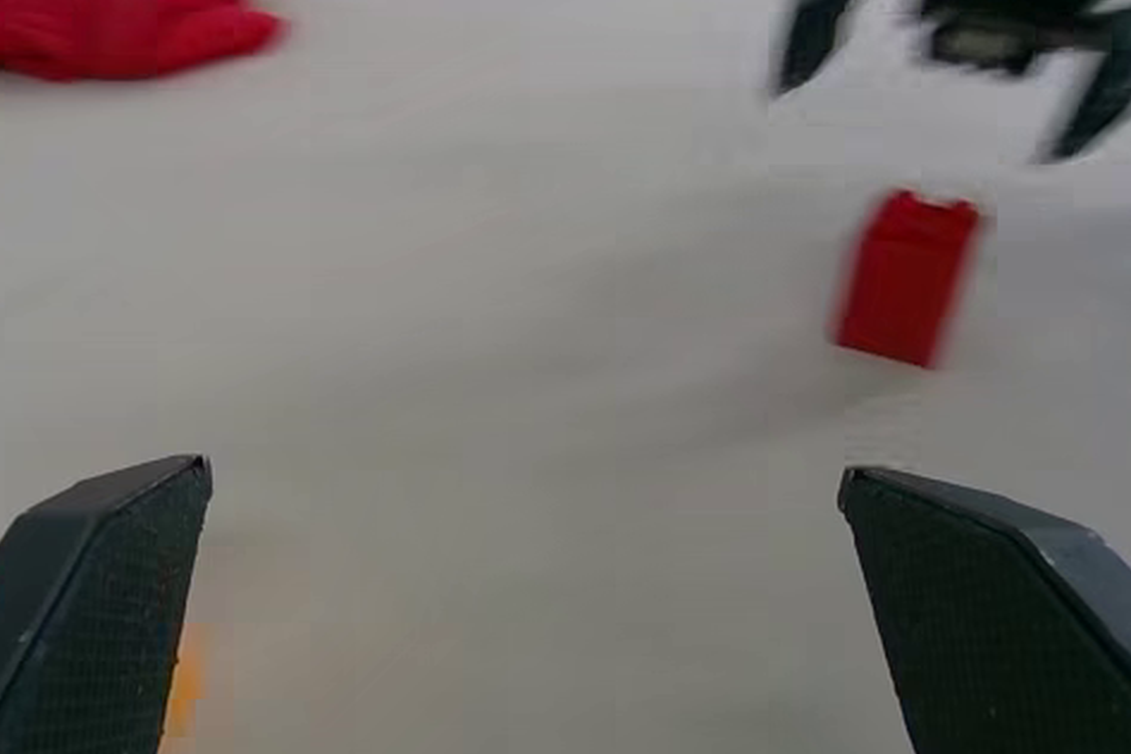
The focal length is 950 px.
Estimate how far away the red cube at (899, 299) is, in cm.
27.3
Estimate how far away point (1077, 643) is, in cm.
6.5
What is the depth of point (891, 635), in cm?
9.3
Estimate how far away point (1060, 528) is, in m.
0.076
